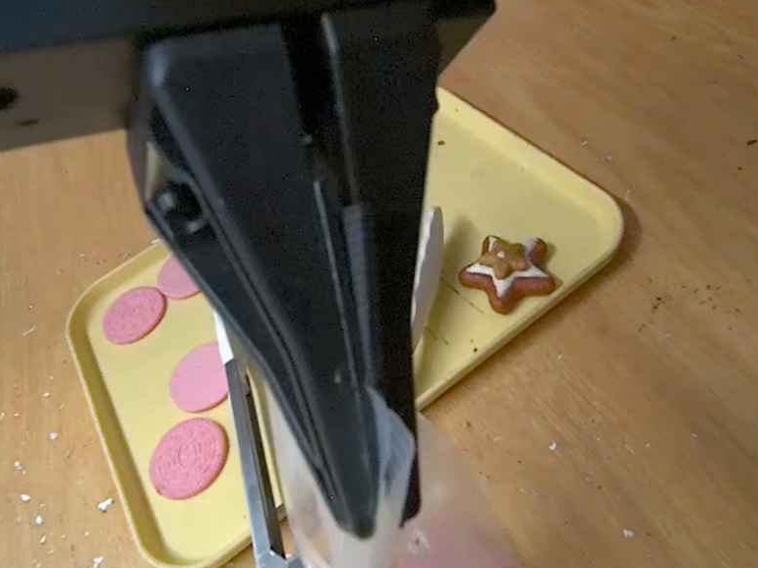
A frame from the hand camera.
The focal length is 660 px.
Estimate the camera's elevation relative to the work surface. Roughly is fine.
293 mm.
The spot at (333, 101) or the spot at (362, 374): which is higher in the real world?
The spot at (333, 101).
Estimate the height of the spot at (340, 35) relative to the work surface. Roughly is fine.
243 mm.
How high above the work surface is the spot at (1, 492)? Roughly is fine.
0 mm.
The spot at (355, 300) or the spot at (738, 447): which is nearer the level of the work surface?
The spot at (738, 447).
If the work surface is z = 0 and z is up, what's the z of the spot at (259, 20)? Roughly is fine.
249 mm.
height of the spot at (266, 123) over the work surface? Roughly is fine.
239 mm.
